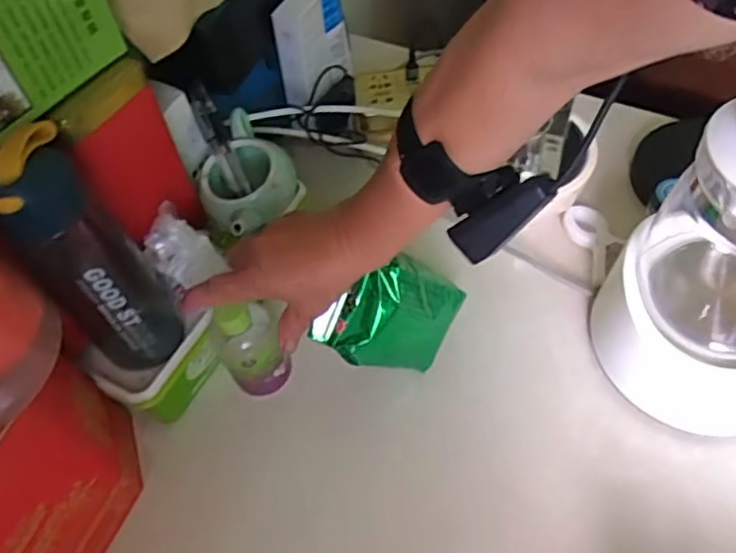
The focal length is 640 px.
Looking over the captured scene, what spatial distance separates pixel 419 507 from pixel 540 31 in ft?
1.222

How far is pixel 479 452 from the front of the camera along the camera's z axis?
529 millimetres

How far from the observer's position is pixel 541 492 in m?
0.509

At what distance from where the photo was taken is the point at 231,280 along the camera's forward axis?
477mm

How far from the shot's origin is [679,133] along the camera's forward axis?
2.233 ft

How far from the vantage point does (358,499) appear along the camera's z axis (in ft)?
1.721

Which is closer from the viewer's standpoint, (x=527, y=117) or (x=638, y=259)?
(x=527, y=117)

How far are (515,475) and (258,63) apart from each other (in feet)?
1.503

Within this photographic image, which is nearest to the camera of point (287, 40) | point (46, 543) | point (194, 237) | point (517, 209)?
point (517, 209)

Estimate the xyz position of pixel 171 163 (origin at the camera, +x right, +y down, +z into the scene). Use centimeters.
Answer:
(-17.4, -10.1, 57.2)

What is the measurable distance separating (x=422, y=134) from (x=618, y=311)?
0.260 metres

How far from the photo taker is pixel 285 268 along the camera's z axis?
457 mm

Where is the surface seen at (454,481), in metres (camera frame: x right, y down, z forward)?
(0.070, 0.164, 0.519)

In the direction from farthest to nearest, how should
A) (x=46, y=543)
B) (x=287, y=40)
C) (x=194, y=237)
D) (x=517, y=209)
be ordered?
(x=287, y=40) > (x=194, y=237) > (x=46, y=543) > (x=517, y=209)

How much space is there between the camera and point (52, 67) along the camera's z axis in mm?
436

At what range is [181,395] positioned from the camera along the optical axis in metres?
0.573

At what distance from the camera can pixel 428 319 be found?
528 mm

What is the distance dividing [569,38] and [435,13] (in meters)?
0.894

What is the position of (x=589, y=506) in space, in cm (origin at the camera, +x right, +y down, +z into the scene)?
(17.3, 17.9, 50.1)

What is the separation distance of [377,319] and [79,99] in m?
0.267

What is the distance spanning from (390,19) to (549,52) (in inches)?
33.37

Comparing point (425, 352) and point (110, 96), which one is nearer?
point (110, 96)

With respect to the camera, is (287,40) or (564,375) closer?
(564,375)
